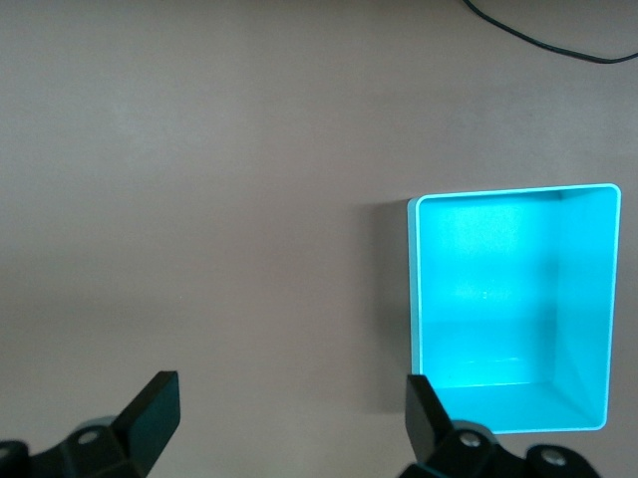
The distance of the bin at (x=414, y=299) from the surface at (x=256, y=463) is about 14.9 in.
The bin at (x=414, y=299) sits 20.5 in from the camera.
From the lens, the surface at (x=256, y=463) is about 24.5 in away.
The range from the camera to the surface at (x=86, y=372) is 23.7 in.
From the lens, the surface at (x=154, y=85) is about 20.8 in away.
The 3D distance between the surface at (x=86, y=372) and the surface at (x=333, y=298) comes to 16.0 in.
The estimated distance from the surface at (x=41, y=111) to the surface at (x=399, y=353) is 24.6 in.
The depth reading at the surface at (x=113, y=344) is 23.3 in.
